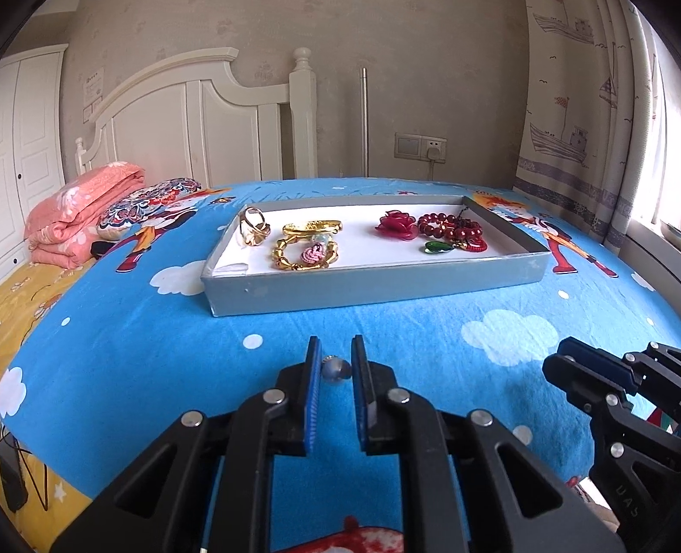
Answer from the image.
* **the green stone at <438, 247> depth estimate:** 24.8 cm
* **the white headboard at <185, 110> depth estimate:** 78.5 cm
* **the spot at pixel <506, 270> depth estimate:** 19.2 cm
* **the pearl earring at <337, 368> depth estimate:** 11.7 cm
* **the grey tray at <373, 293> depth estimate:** 18.4 cm
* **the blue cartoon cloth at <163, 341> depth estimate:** 15.3 cm
